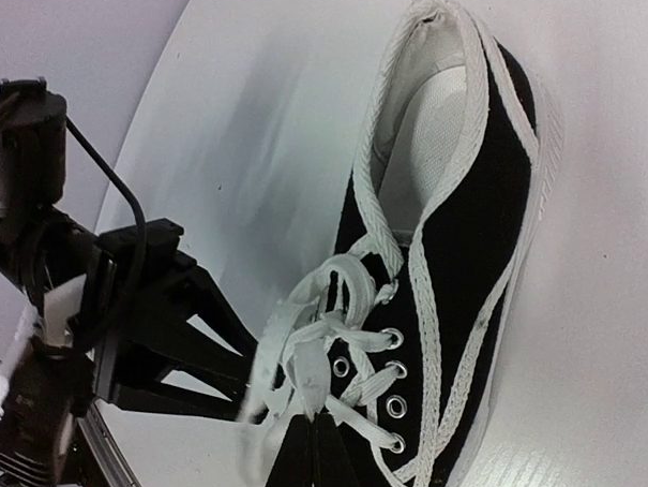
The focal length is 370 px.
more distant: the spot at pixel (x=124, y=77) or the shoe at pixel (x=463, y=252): The spot at pixel (x=124, y=77).
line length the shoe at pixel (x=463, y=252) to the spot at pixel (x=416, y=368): 4.0 cm.
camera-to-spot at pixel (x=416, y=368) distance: 11.3 cm.
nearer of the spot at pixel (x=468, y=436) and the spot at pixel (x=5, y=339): The spot at pixel (x=468, y=436).
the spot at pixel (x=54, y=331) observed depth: 13.1 cm.
